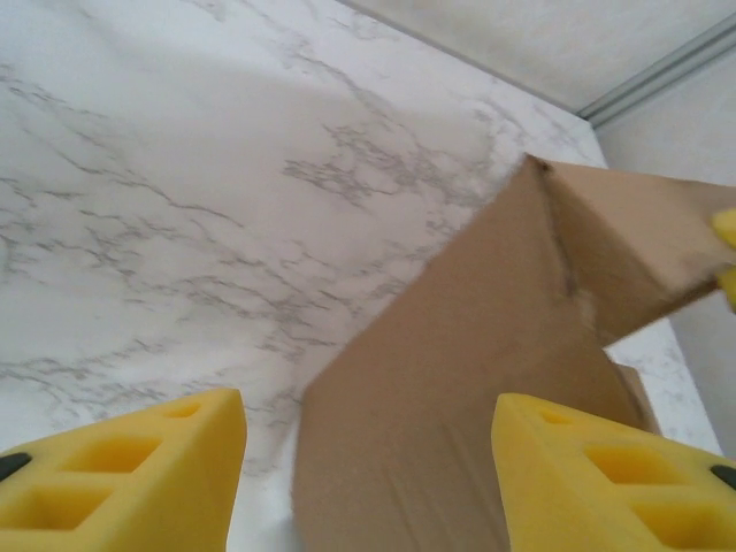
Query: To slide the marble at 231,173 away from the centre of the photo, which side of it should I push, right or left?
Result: right
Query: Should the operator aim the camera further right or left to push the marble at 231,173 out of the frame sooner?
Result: right
